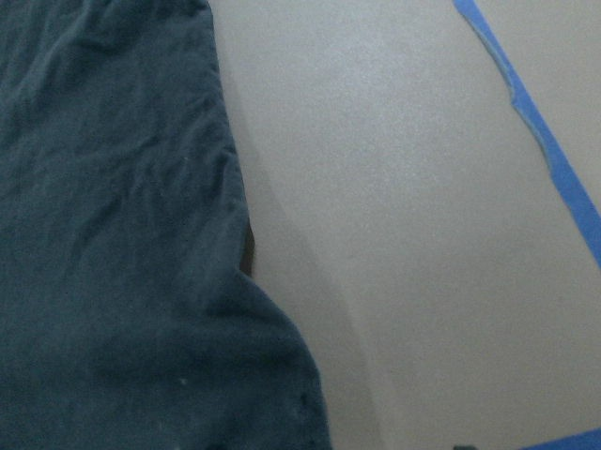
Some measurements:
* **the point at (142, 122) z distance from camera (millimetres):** 247
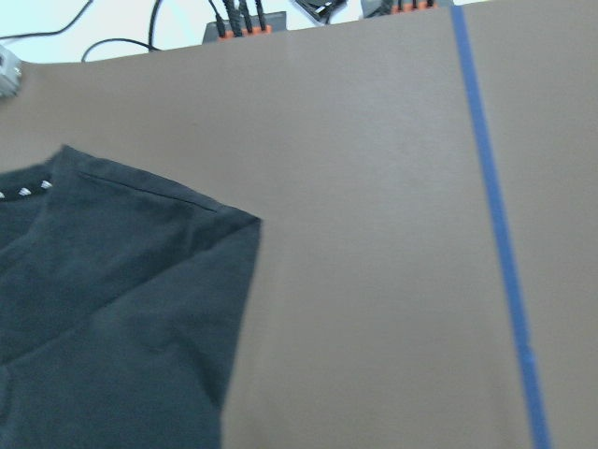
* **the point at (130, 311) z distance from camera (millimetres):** 291
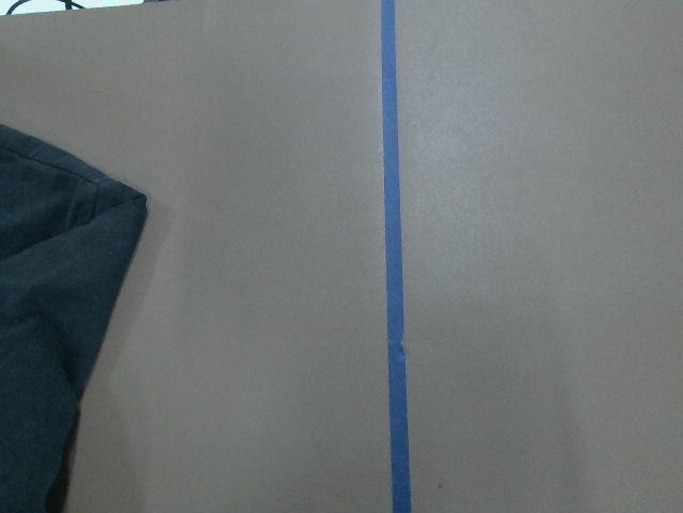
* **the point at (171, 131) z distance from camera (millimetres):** 351
